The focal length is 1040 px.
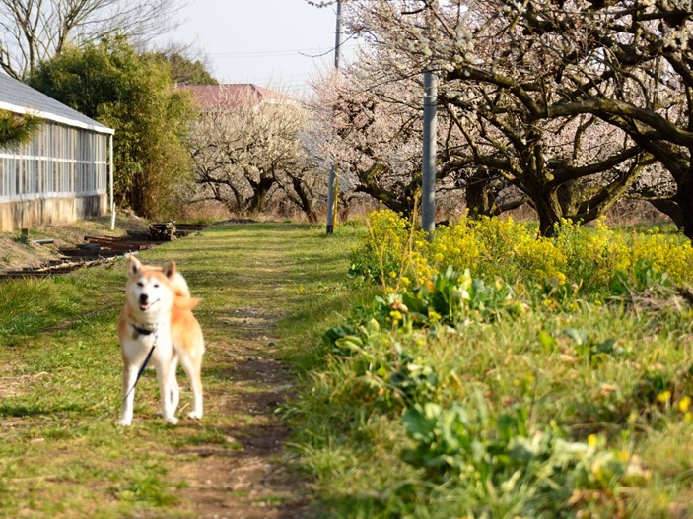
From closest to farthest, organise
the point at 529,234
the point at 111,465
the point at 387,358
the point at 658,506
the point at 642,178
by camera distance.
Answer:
1. the point at 658,506
2. the point at 111,465
3. the point at 387,358
4. the point at 529,234
5. the point at 642,178

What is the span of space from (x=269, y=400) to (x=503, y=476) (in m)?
3.54

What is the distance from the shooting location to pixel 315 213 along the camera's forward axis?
42.2 m

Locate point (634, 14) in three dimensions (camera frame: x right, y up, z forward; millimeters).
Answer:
(2463, 2102, 8737)

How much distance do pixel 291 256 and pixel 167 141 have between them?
17.8 metres

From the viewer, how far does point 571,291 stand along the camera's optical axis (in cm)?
863

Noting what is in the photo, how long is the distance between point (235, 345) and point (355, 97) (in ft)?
42.8

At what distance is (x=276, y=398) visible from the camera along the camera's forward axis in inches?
298

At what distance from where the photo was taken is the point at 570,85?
14.0 meters

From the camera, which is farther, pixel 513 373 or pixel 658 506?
pixel 513 373

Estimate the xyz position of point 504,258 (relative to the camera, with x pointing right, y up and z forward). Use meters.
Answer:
(1.81, 0.01, 11.81)

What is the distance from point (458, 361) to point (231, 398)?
2064mm

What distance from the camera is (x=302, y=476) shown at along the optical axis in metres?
5.48

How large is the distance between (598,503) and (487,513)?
42cm

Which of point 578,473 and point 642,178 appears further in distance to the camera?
point 642,178

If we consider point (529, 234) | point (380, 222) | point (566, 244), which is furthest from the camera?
point (380, 222)

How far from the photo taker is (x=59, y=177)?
30471 mm

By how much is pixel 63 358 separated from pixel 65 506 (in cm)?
414

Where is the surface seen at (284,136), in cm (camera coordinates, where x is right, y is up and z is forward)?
(-277, 551, 4650)

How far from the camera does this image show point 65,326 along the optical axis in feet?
36.2

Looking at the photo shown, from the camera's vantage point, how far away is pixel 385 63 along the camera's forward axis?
15382 mm

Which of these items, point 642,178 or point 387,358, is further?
point 642,178

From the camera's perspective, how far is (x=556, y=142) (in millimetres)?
20423
